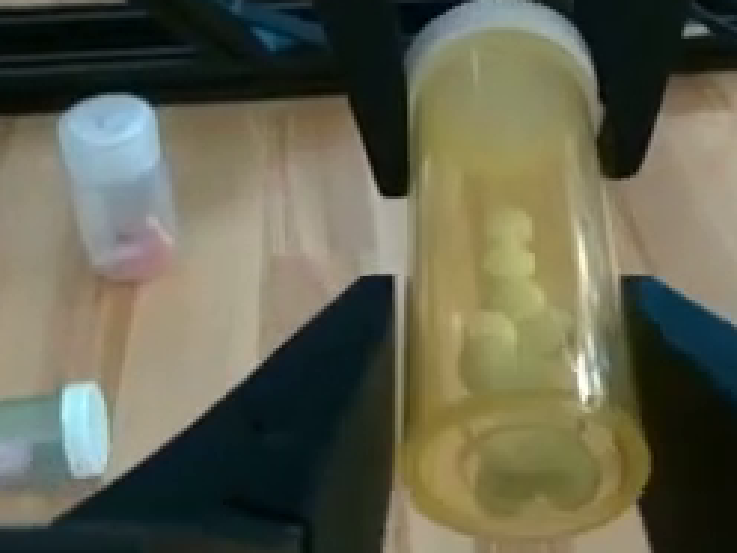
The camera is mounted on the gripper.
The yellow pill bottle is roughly 2cm across.
